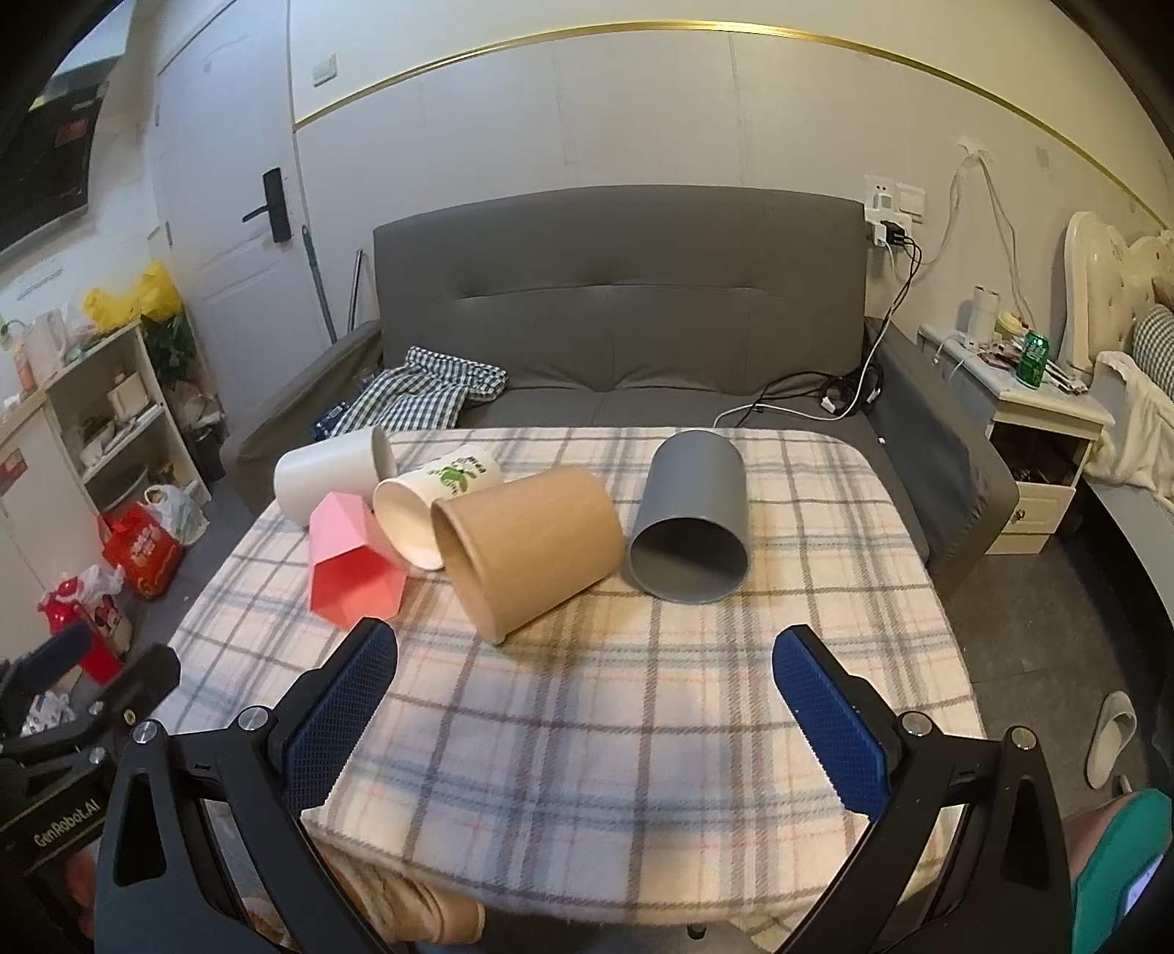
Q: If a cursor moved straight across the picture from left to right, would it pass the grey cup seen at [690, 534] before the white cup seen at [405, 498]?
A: no
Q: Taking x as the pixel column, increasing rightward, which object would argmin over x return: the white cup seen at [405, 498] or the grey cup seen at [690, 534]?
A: the white cup
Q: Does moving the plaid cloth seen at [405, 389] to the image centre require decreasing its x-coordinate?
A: no
